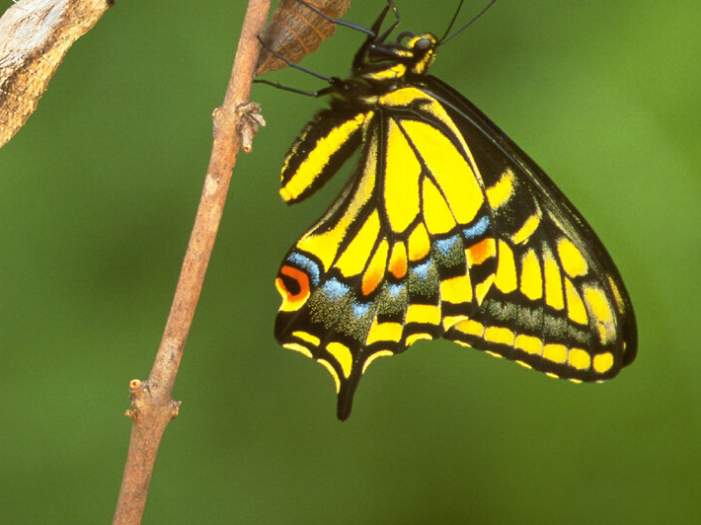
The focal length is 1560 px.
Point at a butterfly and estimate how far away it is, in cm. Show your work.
Pixel: (437, 232)
Endpoints: (299, 68), (597, 381)
Span in pixels = √((597 − 299)² + (381 − 68)²) = 432 px
True span ≈ 5.5 cm
Depth = focal length × true span ÷ span in pixels = 1560 × 5.5 ÷ 432 = 19.9 cm
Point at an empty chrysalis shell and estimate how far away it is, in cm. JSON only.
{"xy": [34, 48], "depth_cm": 15.8}
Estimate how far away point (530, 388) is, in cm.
26.0
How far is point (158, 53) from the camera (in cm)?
26.0
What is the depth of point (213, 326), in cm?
26.1
